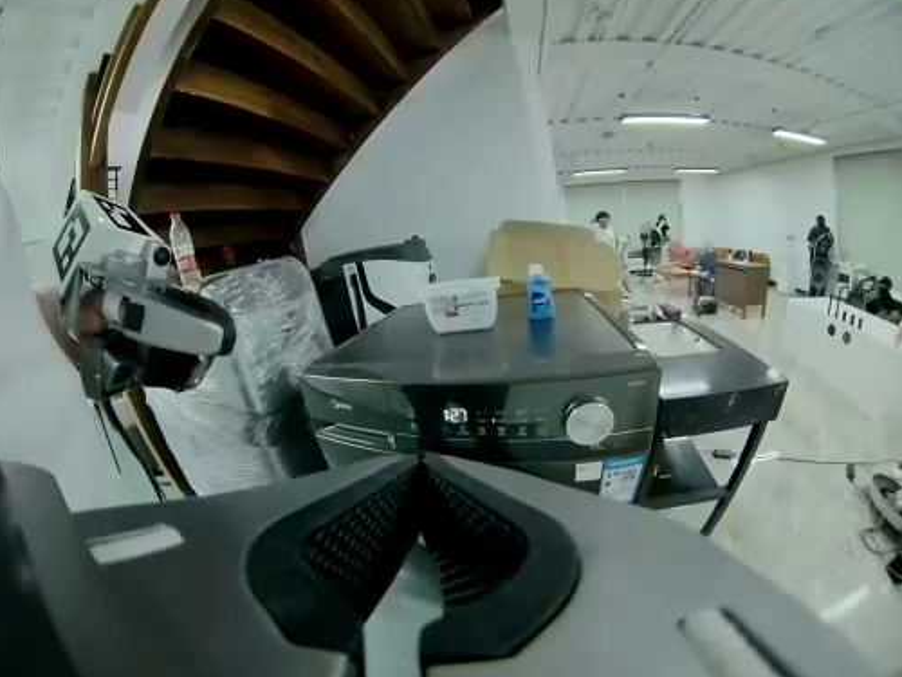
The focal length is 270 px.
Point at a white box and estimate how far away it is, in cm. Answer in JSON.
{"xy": [462, 304], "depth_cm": 54.1}
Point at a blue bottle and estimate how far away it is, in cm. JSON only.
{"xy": [538, 296], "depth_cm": 54.2}
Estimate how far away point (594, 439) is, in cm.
30.8
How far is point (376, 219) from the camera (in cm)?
182.7
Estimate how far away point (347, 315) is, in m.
1.441
